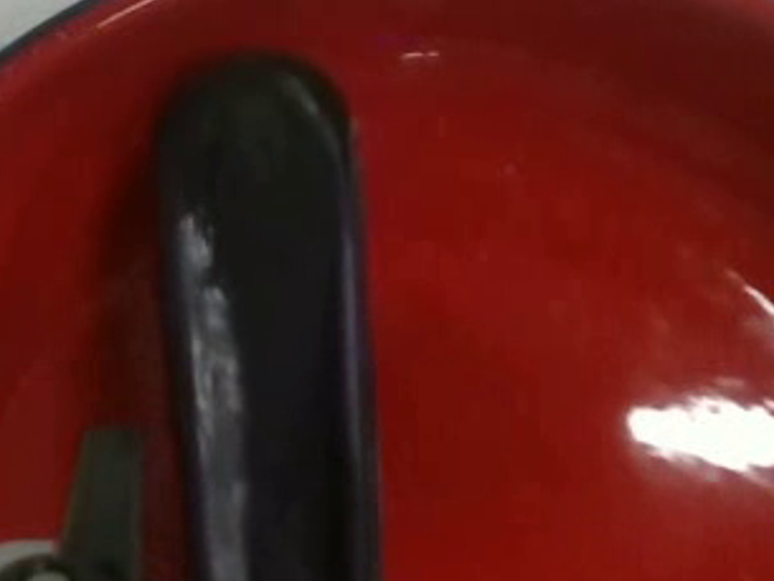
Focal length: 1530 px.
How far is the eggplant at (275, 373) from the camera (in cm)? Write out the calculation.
Real span ~ 3.3 cm
Endpoints: (173, 382), (360, 367)
Span in pixels = sqrt((360 - 173)**2 + (382 - 367)**2) = 188 px
Distance from the camera = focal length * real span / span in pixels = 1530 * 3.3 / 188 = 26.9 cm
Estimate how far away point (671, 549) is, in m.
0.280
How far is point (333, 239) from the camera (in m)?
0.275
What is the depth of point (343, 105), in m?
0.291
